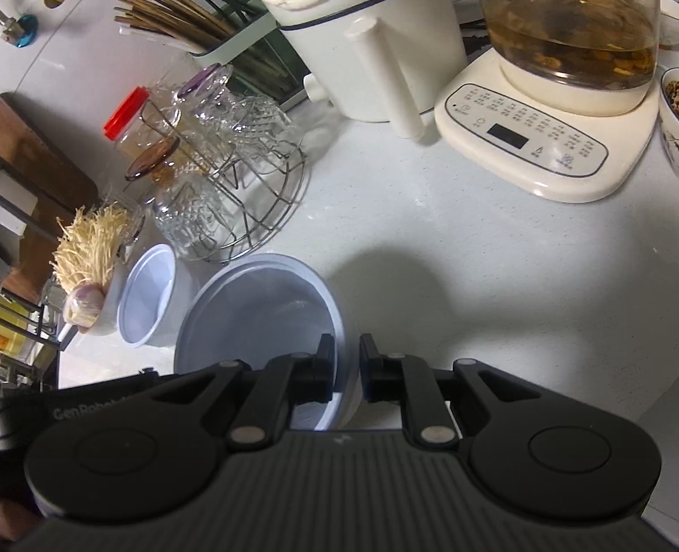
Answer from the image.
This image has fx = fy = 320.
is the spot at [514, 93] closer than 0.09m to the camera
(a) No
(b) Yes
(a) No
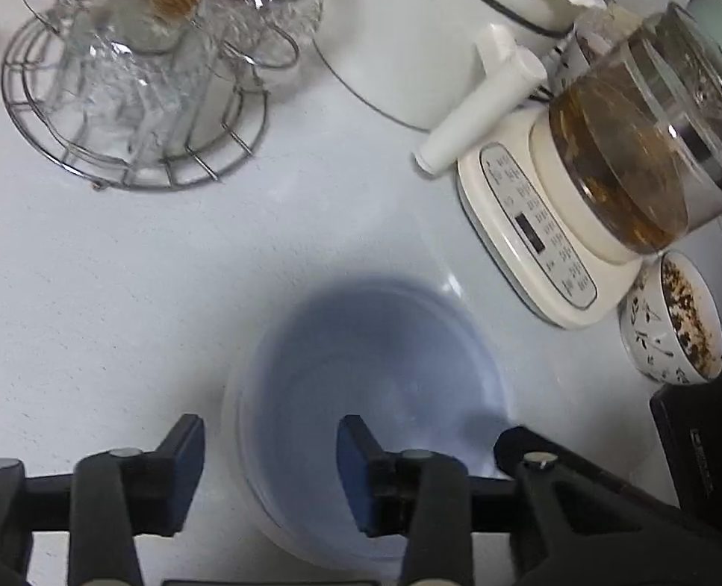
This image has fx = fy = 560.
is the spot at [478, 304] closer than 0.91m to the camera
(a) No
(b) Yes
(b) Yes
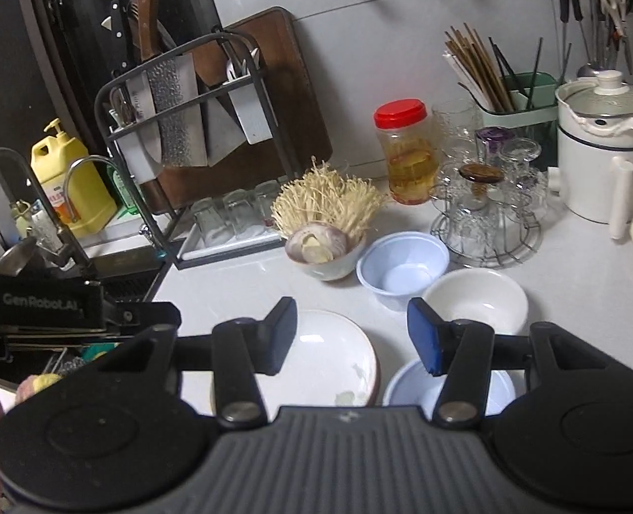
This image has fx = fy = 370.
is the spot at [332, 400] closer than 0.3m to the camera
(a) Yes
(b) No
(b) No
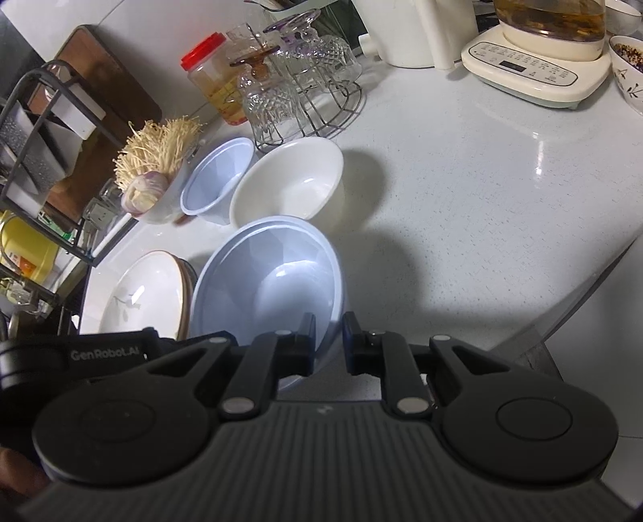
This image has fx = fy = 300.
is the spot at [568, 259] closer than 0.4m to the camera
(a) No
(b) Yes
(b) Yes
